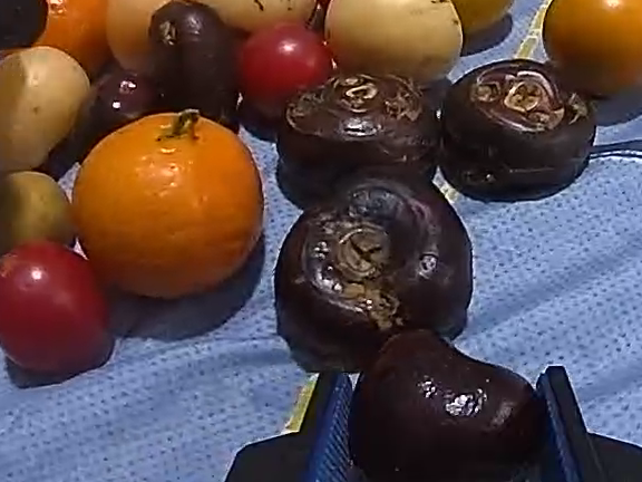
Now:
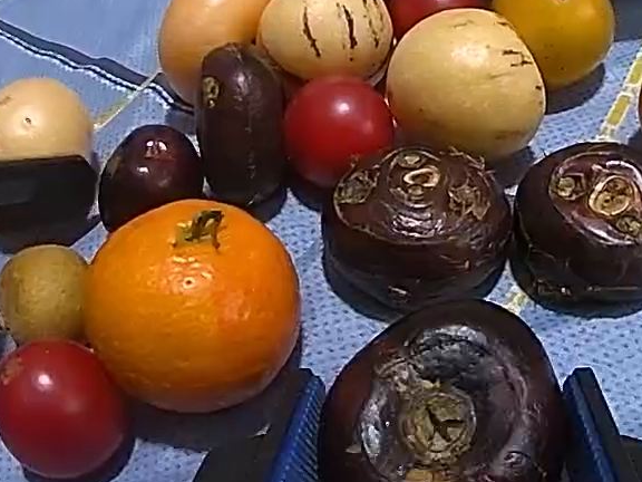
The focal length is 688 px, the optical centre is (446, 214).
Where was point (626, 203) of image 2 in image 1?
[536, 101]
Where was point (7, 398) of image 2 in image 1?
[3, 288]
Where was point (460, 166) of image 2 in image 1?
[394, 84]
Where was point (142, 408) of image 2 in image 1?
[125, 300]
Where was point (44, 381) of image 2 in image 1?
[36, 273]
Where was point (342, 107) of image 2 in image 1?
[287, 47]
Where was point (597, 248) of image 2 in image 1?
[514, 135]
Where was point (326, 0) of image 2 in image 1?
out of view
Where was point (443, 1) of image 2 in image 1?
out of view
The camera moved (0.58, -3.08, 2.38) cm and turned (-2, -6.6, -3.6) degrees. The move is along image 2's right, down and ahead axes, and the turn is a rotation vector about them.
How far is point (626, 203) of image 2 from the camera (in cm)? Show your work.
Match in image 1: (536, 101)
Lens distortion: small
Corrected for the turn = (536, 101) rotated by (2, 6.6, 3.6) degrees = (627, 82)
Shift in y = 82 - 203 = -121 px
Pixels from centre = 82 - 214 = -132 px
Depth = (focal length · move down - pixels from centre · move ahead) / shift = (688 · (-3.08) - (-132) · 2.38) / (-121) = (-2119.04 - (-314.16)) / (-121) = -1804.88 / (-121) = 14.9 cm
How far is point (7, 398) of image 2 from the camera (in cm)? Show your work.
Match in image 1: (3, 288)
Lens distortion: too large to triangulate
Depth by eye ≈ 11.6 cm
